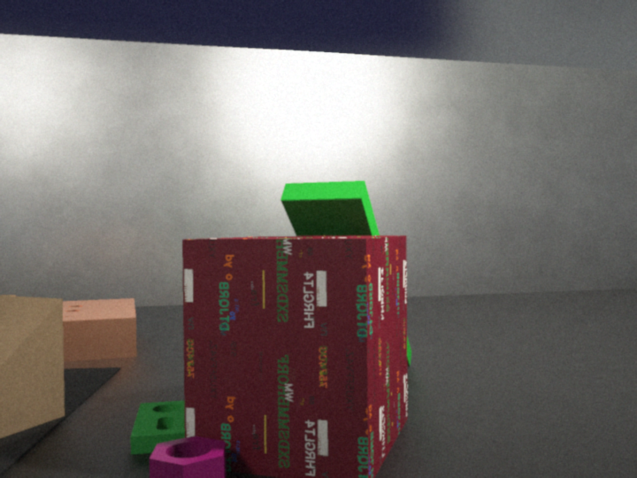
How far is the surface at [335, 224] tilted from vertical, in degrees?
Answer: around 51 deg
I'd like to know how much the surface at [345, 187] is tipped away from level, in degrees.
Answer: around 51 deg
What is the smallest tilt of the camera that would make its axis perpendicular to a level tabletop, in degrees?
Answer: around 89 deg
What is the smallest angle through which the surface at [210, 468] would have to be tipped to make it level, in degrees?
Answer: around 90 deg
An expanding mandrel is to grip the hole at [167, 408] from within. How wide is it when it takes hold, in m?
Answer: around 0.017 metres
